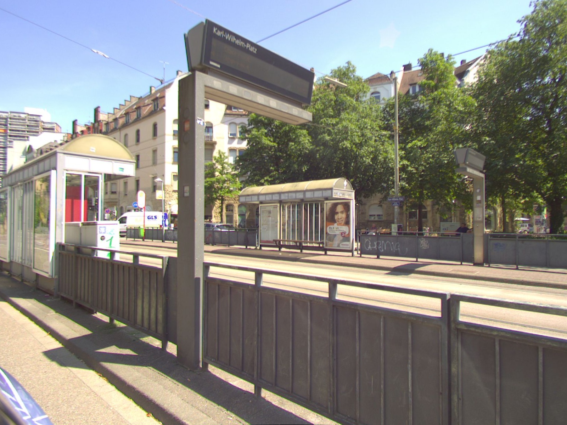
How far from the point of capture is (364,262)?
442 inches

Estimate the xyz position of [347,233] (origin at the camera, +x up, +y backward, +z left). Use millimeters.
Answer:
(-795, -13419, -2455)

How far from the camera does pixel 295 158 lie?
31589mm

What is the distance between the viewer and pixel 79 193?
6.85 m

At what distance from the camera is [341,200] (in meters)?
13.6

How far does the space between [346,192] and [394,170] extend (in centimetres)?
1190

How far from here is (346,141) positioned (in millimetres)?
22531

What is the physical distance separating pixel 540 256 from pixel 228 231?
44.2 feet

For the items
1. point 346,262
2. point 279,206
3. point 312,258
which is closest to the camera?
point 346,262

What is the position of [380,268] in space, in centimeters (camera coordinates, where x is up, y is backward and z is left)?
(-161, -1043, -289)

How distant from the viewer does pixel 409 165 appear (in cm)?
2385

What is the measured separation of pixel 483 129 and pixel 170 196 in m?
35.9

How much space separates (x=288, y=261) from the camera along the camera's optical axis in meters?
13.1

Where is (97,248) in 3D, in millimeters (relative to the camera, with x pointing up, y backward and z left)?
(-485, -4937, 2560)

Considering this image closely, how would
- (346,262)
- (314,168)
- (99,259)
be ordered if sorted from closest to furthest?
(99,259) < (346,262) < (314,168)

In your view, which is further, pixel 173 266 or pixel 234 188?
pixel 234 188

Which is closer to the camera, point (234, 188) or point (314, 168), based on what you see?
point (314, 168)

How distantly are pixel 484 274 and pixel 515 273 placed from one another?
0.89 m

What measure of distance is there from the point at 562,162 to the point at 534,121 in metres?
2.28

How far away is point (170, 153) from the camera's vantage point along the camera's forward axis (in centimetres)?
4446

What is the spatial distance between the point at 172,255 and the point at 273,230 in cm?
468

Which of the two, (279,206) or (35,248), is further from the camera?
(279,206)

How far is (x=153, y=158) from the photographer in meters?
46.7
